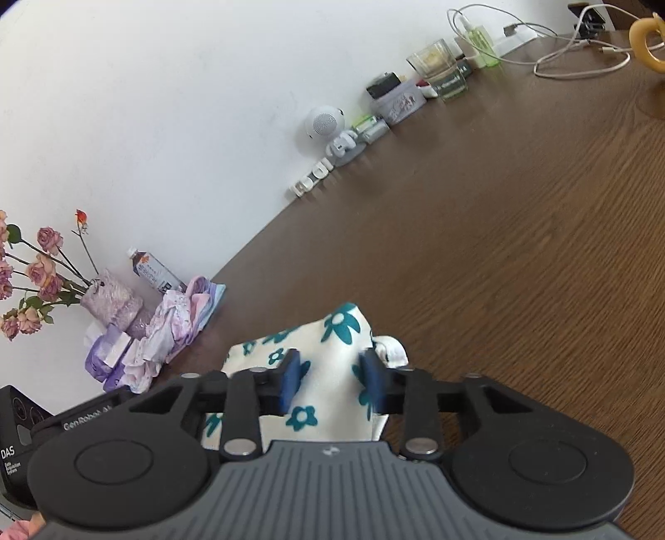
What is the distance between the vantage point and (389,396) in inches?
3.63

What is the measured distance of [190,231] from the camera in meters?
0.69

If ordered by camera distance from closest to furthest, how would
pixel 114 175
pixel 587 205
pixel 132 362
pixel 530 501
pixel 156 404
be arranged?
pixel 530 501 → pixel 156 404 → pixel 587 205 → pixel 132 362 → pixel 114 175

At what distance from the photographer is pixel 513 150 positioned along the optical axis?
241 millimetres

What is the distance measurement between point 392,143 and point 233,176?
36.7 cm

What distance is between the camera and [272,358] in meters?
0.16

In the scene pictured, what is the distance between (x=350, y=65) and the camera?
0.57 m

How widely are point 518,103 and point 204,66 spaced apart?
0.62 meters

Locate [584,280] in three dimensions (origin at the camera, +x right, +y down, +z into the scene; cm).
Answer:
(13.3, 0.0, 12.4)

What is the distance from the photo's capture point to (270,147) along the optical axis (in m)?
0.64

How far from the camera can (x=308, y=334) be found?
156 millimetres

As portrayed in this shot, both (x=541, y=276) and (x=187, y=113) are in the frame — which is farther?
(x=187, y=113)

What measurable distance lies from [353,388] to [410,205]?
22.6 cm

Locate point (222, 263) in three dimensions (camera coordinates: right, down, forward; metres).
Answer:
(-0.278, -0.044, 0.744)

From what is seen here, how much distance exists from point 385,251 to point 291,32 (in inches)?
23.30

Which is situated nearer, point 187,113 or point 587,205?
point 587,205

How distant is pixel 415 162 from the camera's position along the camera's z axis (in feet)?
1.23
